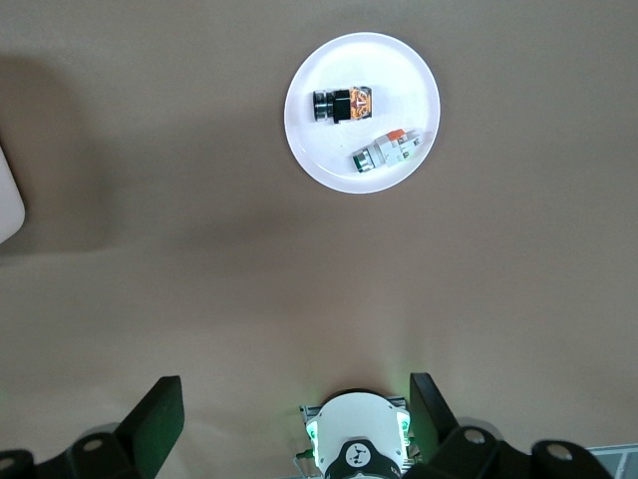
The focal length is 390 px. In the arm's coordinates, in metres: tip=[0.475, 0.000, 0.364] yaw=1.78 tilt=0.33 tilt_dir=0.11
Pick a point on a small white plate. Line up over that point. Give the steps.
Small white plate: at (319, 161)
Spot straight below the gripper: (318, 164)
Offset right in the picture: about 0.001 m
Offset up in the picture: about 0.004 m
Picture right, in the arm's axes = (cos(yaw), sin(yaw)) = (cos(1.78), sin(1.78)) = (-0.208, 0.978)
Picture up, in the arm's axes = (-sin(yaw), cos(yaw)) = (-0.978, -0.208)
Move = offset right * picture right + offset up * picture up = 0.001 * (-0.208, 0.978) + 0.004 * (-0.978, -0.208) = (-0.004, 0.000) m
New position = tip + move = (0.475, 0.000) + (-0.004, 0.000) = (0.471, 0.000) m
Distance to move = sqrt((-0.004)^2 + 0.000^2) = 0.004 m
Lined up to begin with (within 0.02 m)? 0.004 < 0.02, so yes
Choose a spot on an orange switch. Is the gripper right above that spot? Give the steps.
Orange switch: at (341, 105)
Spot straight below the gripper: (318, 164)
Offset right in the picture: about 0.027 m
Offset up in the picture: about 0.075 m
Picture right, in the arm's axes = (cos(yaw), sin(yaw)) = (cos(1.78), sin(1.78)) = (-0.208, 0.978)
Picture up, in the arm's axes = (-sin(yaw), cos(yaw)) = (-0.978, -0.208)
Move = offset right * picture right + offset up * picture up = 0.027 * (-0.208, 0.978) + 0.075 * (-0.978, -0.208) = (-0.079, 0.011) m
New position = tip + move = (0.475, 0.000) + (-0.079, 0.011) = (0.396, 0.011) m
Distance to move = sqrt((-0.079)^2 + 0.011^2) = 0.080 m
Lined up (within 0.02 m)? 0.080 >= 0.02, so no
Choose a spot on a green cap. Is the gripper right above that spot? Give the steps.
Green cap: at (384, 152)
Spot straight below the gripper: (318, 164)
Offset right in the picture: about 0.078 m
Offset up in the picture: about 0.022 m
Picture right, in the arm's axes = (cos(yaw), sin(yaw)) = (cos(1.78), sin(1.78)) = (-0.208, 0.978)
Picture up, in the arm's axes = (-sin(yaw), cos(yaw)) = (-0.978, -0.208)
Move = offset right * picture right + offset up * picture up = 0.078 * (-0.208, 0.978) + 0.022 * (-0.978, -0.208) = (-0.038, 0.072) m
New position = tip + move = (0.475, 0.000) + (-0.038, 0.072) = (0.437, 0.072) m
Distance to move = sqrt((-0.038)^2 + 0.072^2) = 0.081 m
Lined up (within 0.02 m)? 0.081 >= 0.02, so no
